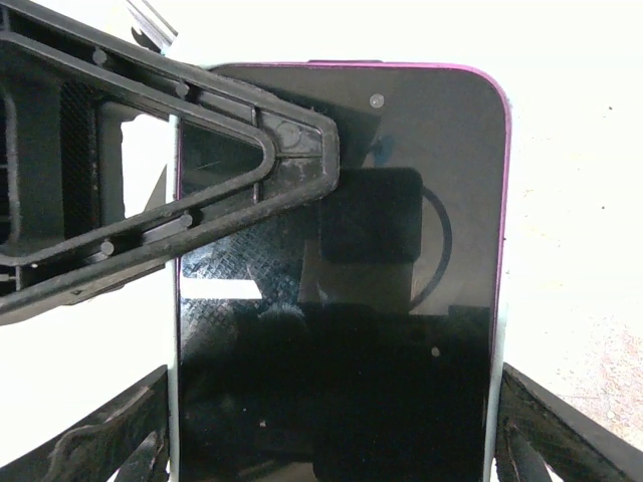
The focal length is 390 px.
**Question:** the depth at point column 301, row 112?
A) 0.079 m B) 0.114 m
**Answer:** A) 0.079 m

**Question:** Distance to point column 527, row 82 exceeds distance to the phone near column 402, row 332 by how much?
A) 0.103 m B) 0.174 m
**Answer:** B) 0.174 m

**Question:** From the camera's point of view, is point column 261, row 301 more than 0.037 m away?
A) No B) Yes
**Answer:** B) Yes

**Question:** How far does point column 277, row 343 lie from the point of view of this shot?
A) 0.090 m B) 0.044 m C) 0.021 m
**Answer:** A) 0.090 m

